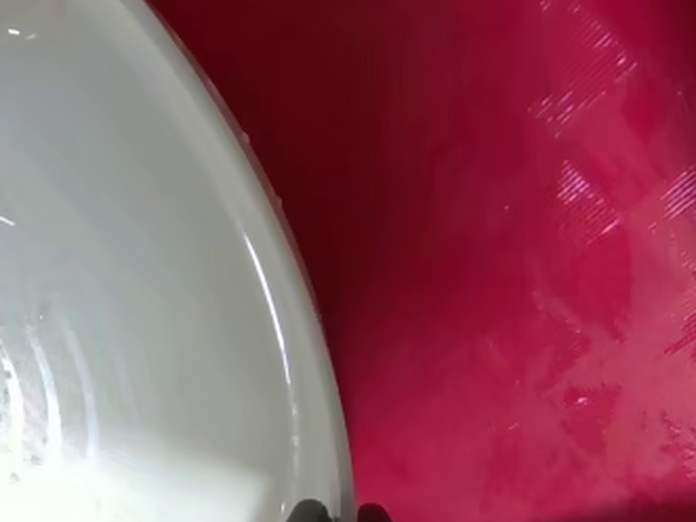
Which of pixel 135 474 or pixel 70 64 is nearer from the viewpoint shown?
pixel 70 64

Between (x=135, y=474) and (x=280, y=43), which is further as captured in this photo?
(x=135, y=474)

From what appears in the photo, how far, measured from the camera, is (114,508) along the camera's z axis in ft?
0.38

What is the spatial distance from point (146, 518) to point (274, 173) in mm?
64

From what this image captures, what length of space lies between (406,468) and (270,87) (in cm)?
6.0

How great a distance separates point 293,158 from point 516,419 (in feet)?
0.16

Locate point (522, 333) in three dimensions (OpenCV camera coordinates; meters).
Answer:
(0.024, 0.010, 0.093)

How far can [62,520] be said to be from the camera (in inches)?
4.64

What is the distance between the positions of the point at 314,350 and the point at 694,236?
5.2 centimetres

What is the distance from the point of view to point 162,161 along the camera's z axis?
0.09m

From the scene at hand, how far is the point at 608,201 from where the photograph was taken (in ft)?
0.28

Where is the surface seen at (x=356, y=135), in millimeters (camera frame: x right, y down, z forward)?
(1, -16, 89)

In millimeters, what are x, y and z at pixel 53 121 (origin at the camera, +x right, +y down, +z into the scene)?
(-41, -19, 94)

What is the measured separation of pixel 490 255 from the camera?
90 millimetres

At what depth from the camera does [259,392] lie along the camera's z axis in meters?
0.10

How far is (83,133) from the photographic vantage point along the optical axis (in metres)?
0.09

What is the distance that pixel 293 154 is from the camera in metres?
0.09

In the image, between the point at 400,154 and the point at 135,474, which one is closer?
the point at 400,154

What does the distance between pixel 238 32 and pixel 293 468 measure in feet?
0.21

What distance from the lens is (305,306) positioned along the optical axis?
9.7 centimetres

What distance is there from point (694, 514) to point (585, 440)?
1.9 cm
